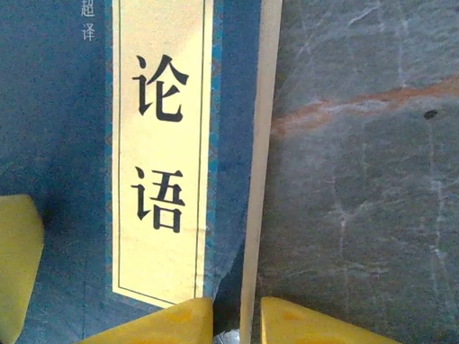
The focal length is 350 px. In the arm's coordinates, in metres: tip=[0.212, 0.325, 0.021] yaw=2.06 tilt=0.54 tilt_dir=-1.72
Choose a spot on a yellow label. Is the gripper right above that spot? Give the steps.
Yellow label: pixel (162, 6)
Spot straight below the gripper: (238, 314)
Error right in the picture: about -0.019 m
Error up in the picture: about 0.079 m
Picture right, in the arm's axes = (cos(yaw), sin(yaw)) = (cos(2.06), sin(2.06)) = (-0.470, 0.883)
Picture up, in the arm's axes = (-sin(yaw), cos(yaw)) = (-0.883, -0.470)
Move = error right * picture right + error up * picture up = -0.019 * (-0.470, 0.883) + 0.079 * (-0.883, -0.470) = (-0.061, -0.054) m
Goal = tip + move = (0.212, 0.325) + (-0.061, -0.054) = (0.151, 0.271) m
Distance to move = sqrt((-0.061)^2 + (-0.054)^2) = 0.081 m
Lined up (within 0.02 m)? 0.081 >= 0.02, so no
